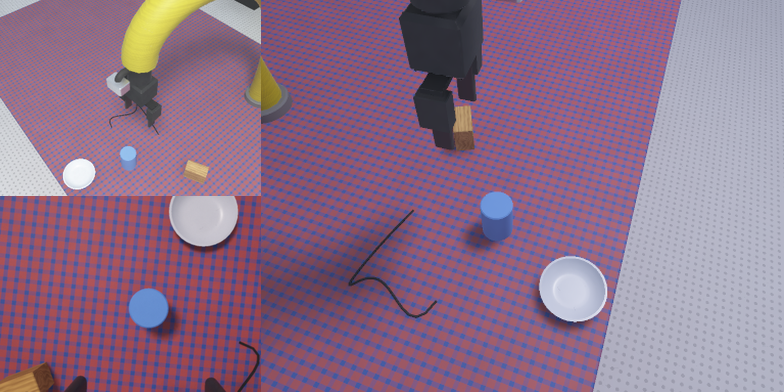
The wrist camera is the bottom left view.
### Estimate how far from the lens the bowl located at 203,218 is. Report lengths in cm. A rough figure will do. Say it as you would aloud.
thirty-five centimetres

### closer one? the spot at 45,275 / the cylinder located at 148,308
the cylinder located at 148,308

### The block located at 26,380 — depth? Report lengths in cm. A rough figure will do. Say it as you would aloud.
thirty-two centimetres

